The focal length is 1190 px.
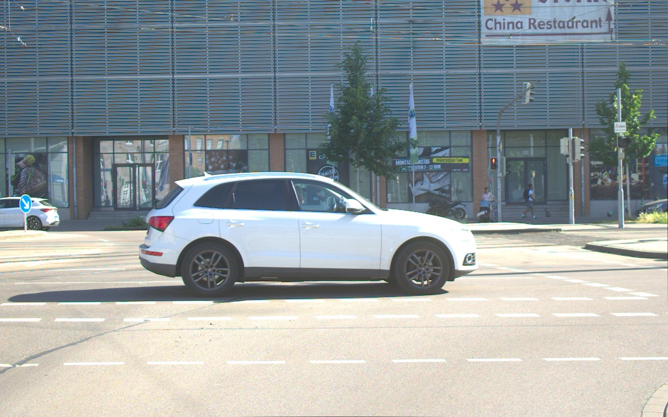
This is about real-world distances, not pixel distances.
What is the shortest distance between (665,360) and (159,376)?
451 cm

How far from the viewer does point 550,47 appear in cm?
6198

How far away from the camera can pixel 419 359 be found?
10.6 metres

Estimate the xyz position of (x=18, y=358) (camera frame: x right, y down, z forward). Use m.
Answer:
(-2.74, 1.34, 10.45)

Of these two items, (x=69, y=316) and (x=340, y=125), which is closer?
(x=69, y=316)

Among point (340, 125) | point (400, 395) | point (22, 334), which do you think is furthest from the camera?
point (340, 125)

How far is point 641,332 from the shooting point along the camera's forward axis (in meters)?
12.4

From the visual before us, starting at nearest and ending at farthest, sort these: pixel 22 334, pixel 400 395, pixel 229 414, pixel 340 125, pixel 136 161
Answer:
pixel 229 414, pixel 400 395, pixel 22 334, pixel 340 125, pixel 136 161

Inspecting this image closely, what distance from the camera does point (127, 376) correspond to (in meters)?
9.48

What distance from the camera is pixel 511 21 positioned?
61988 mm

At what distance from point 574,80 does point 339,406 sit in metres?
55.6

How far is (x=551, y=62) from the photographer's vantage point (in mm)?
62218

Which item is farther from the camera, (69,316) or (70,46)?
(70,46)

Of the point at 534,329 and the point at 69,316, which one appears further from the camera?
the point at 69,316

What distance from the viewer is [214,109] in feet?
206

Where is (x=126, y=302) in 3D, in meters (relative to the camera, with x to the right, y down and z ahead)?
(-2.57, 1.23, 14.95)

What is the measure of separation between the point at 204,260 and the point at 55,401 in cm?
714

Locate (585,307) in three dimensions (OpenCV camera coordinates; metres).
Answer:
(3.10, 1.25, 14.56)

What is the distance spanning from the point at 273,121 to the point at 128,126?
768 centimetres

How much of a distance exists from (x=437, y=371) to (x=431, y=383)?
1.33ft

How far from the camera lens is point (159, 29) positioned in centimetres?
6282

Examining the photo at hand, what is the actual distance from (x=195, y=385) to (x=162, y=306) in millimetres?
5469

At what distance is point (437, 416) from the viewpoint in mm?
8018
